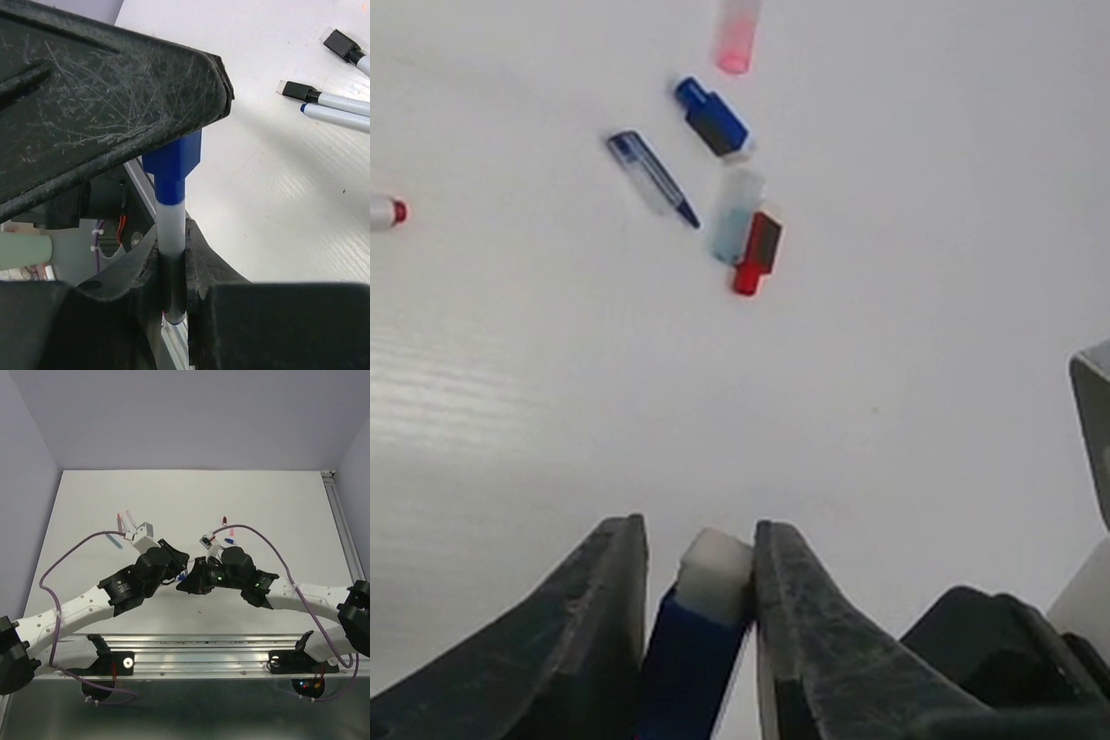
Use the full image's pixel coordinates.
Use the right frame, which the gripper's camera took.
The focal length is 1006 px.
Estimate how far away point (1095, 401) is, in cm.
15.8
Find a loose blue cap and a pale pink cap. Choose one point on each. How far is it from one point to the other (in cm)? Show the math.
Loose blue cap: at (714, 116), depth ~ 39.4 cm
Pale pink cap: at (734, 23), depth ~ 41.8 cm
Gap across the image ~ 4.7 cm
Depth gap = 41.8 - 39.4 = 2.4 cm
Total distance = sqrt(gap across the image**2 + depth gap**2) = sqrt(4.7**2 + 2.4**2) = 5.3 cm
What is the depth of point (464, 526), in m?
0.324
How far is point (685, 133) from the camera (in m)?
0.398
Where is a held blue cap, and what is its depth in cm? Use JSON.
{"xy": [684, 687], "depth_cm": 13.8}
